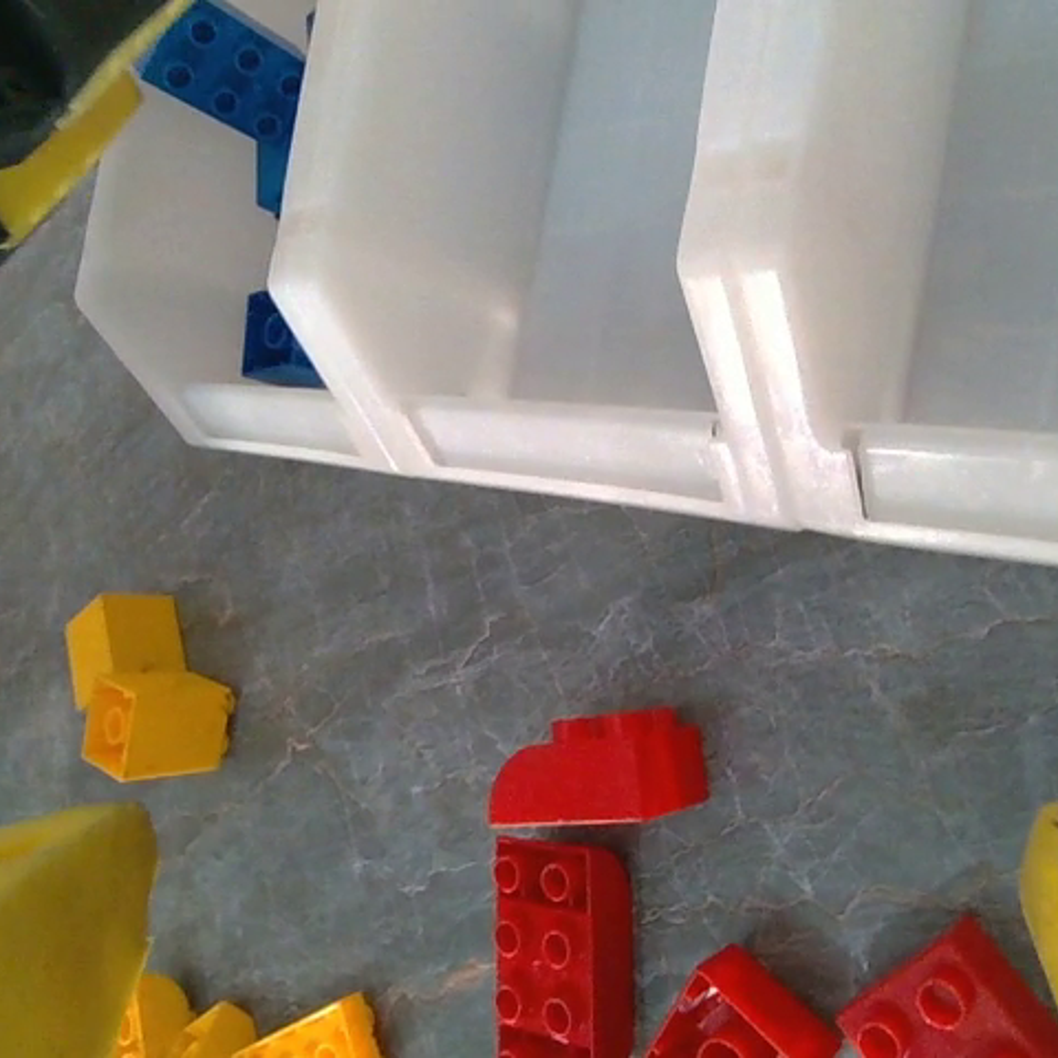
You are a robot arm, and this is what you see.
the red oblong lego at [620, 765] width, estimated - 1.0 inches
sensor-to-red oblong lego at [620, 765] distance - 7.8 inches
